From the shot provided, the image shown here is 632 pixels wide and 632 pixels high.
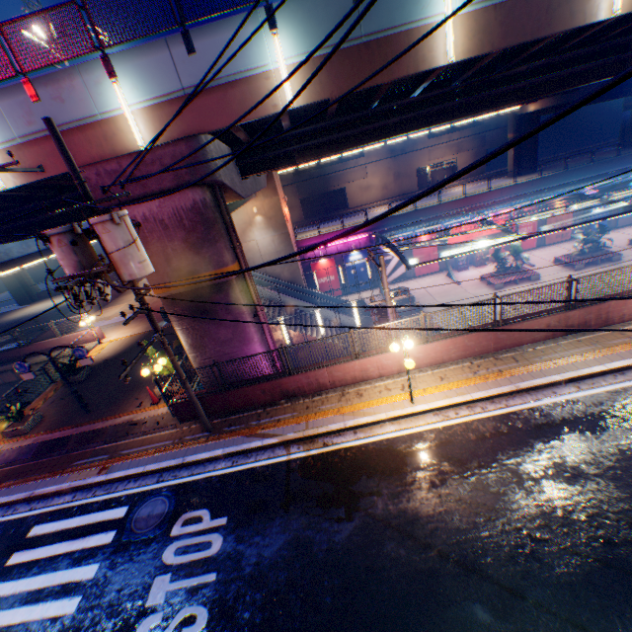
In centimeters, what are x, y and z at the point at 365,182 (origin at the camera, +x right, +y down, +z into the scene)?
(783, -2101, 4962)

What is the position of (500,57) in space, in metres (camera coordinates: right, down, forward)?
(6.82, -9.56, 11.70)

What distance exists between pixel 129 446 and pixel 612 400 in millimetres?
15792

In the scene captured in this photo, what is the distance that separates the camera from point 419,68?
9.80m

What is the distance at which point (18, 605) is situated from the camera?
308 inches

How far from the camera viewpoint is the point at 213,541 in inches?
317

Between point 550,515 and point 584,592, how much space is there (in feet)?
4.44

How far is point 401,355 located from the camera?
11.4 metres

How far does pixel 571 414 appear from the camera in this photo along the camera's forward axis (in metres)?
8.82

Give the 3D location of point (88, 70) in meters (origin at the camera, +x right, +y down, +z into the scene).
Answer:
(-6.79, -7.32, 9.42)

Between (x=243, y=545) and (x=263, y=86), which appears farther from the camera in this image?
(x=263, y=86)

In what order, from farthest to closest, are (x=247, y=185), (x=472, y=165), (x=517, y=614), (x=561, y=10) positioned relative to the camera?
(x=247, y=185), (x=561, y=10), (x=517, y=614), (x=472, y=165)

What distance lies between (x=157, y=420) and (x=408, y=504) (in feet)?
32.5

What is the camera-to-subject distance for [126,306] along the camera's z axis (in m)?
29.5

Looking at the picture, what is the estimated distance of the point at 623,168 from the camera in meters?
30.8

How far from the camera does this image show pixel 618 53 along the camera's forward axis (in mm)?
12719

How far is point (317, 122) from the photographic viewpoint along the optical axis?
13250 mm

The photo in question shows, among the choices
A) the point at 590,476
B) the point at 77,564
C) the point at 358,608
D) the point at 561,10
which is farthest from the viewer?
the point at 561,10

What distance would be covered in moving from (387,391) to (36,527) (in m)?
11.9

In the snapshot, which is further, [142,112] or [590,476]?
[142,112]

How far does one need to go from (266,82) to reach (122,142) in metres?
5.01

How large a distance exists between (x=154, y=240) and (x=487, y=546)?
12509 millimetres
